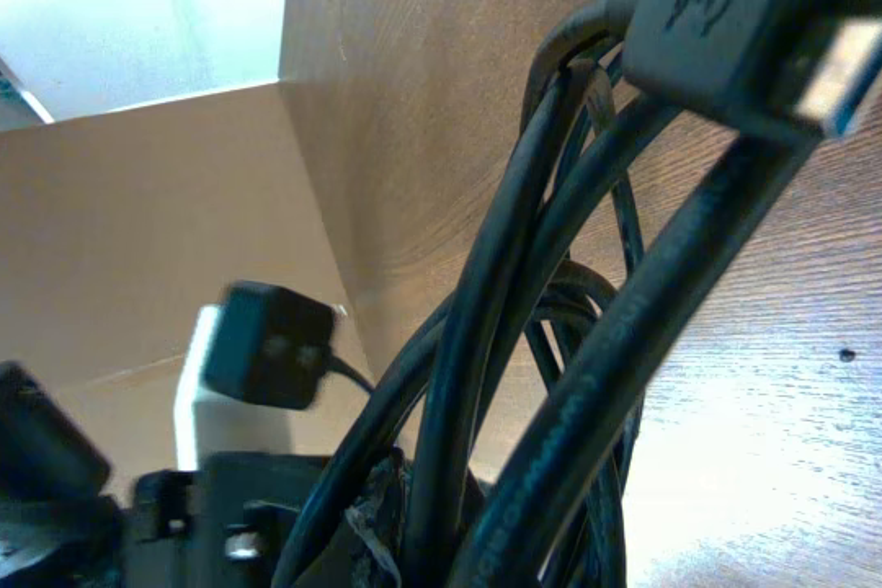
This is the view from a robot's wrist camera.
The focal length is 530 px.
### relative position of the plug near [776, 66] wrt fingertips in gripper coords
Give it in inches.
1.3 in right, 2.8 in up and 0.8 in back

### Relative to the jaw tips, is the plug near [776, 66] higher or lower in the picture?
higher

